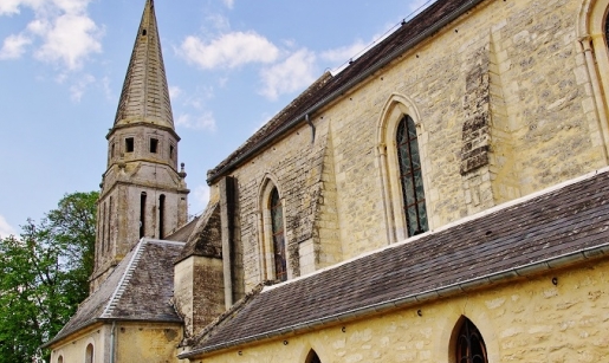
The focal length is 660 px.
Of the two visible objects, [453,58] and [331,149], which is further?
[331,149]

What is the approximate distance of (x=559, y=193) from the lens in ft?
28.3

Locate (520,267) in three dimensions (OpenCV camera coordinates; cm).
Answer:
(228, 91, 687)

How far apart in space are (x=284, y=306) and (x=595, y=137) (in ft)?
19.4

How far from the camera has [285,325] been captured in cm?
1047

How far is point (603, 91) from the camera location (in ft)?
32.6

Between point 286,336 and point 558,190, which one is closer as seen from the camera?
point 558,190

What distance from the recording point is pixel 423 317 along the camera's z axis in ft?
26.7

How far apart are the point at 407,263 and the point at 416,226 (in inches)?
127

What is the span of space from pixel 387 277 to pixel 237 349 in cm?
356

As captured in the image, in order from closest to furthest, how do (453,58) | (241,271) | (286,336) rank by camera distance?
(286,336), (453,58), (241,271)

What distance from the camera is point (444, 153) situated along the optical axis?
12177 mm

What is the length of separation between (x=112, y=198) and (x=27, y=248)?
533 cm

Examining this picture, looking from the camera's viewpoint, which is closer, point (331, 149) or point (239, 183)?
point (331, 149)

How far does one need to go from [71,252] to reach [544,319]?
34.4 metres

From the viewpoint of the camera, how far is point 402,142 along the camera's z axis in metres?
13.6

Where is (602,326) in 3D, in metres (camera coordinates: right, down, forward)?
(2.86, 1.40, 6.23)

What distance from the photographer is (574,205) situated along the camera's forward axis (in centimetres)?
787

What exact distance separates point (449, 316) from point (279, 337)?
359 centimetres

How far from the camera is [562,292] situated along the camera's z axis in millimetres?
6647

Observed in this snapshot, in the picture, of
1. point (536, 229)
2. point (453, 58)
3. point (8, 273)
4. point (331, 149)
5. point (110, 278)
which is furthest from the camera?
point (8, 273)

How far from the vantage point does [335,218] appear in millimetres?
14532

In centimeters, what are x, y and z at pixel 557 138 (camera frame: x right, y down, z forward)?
(399, -67, 1033)
